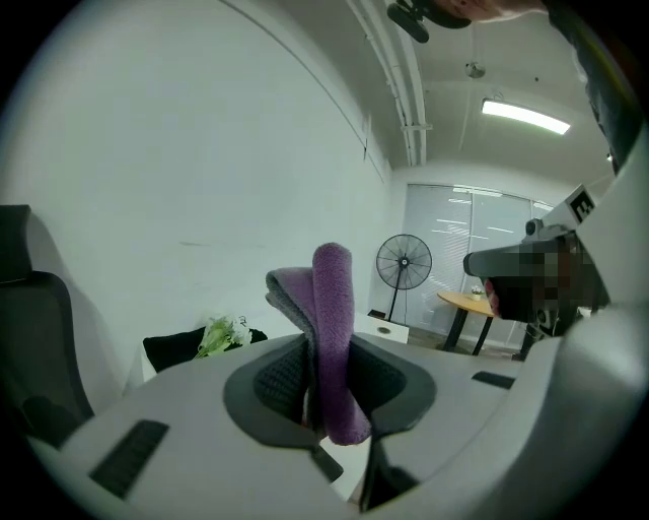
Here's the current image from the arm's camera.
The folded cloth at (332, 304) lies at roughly 3.8 in from the camera.
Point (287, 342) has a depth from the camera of 3.5 in.
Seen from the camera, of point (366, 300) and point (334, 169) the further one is point (366, 300).
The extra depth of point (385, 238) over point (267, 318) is 69.1 in.
